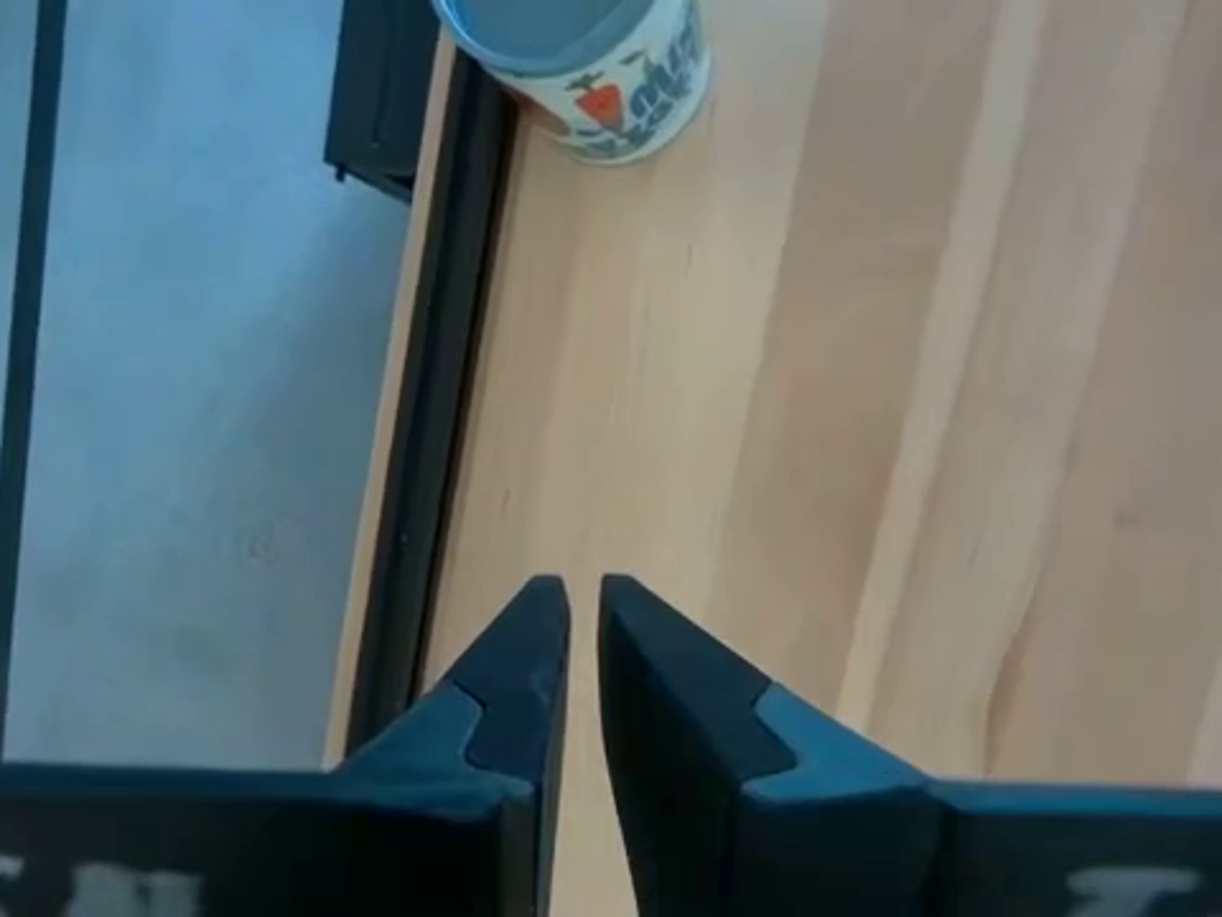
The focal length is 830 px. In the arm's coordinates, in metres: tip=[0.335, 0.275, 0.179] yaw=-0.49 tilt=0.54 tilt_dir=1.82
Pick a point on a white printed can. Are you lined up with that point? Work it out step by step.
White printed can: pixel (614, 105)
Spot straight below the gripper: (736, 543)
Offset right in the picture ≈ -0.024 m
Offset up in the picture ≈ 0.126 m
Picture right, in the arm's axes = (cos(yaw), sin(yaw)) = (cos(-0.49), sin(-0.49)) = (0.882, -0.471)
Picture up, in the arm's axes = (-sin(yaw), cos(yaw)) = (0.471, 0.882)
Move = offset right × picture right + offset up × picture up = -0.024 × (0.882, -0.471) + 0.126 × (0.471, 0.882) = (0.038, 0.122) m
Goal = tip + move = (0.335, 0.275) + (0.038, 0.122) = (0.373, 0.397) m
Distance to move = √(0.038² + 0.122²) = 0.128 m
Lined up (within 0.02 m)? 0.128 ≥ 0.02, so no
